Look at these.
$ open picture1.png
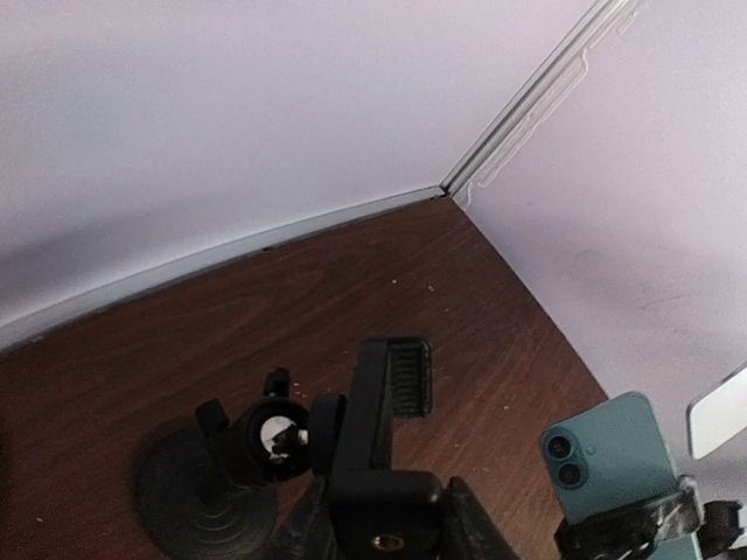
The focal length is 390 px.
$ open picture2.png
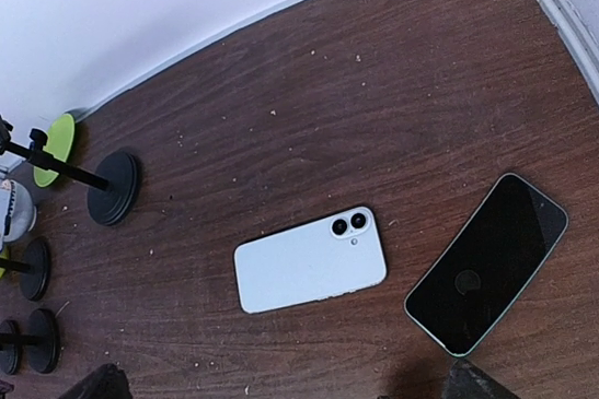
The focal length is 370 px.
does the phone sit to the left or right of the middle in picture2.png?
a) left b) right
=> b
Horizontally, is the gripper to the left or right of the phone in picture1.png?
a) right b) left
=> b
